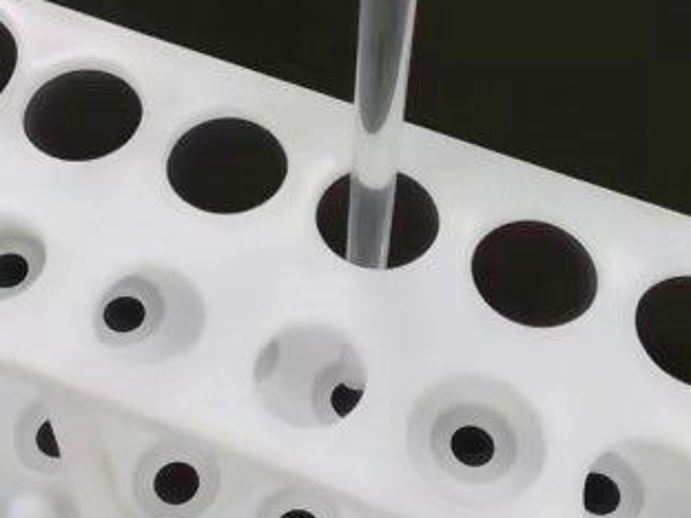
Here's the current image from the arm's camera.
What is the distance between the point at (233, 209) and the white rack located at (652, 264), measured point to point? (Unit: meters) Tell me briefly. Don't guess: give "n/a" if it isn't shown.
Somewhere around 0.133 metres.
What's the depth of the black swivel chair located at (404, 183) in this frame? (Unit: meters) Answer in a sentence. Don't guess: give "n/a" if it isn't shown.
n/a
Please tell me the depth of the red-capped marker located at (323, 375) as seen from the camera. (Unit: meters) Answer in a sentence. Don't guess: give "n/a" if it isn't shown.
n/a
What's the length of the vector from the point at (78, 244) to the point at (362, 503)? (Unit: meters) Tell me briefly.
Somewhere around 0.066 metres.
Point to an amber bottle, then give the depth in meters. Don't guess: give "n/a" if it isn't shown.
n/a
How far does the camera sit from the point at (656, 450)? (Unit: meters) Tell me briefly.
Roughly 0.226 metres.
